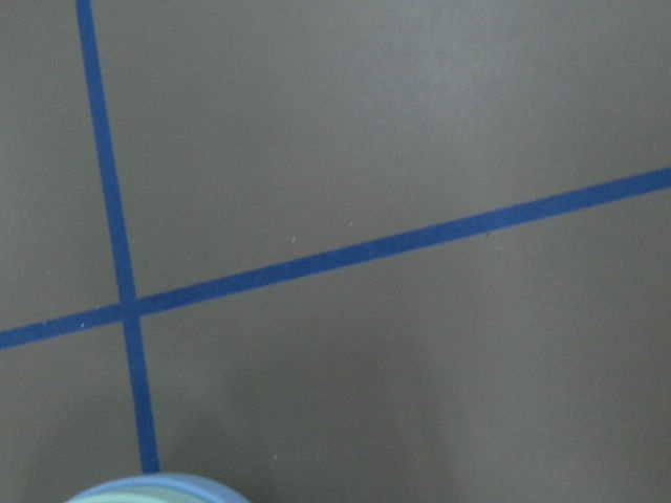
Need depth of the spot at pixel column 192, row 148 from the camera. 280 millimeters
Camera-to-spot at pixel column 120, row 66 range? 292 millimeters
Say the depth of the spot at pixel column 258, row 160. 274 millimeters
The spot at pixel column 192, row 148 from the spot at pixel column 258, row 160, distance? 40 millimeters
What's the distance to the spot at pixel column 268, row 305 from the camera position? 263 millimeters
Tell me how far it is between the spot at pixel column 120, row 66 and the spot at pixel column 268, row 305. 172 millimeters
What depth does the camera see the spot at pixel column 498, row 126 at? 259 millimeters
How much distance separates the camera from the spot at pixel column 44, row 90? 297 millimeters
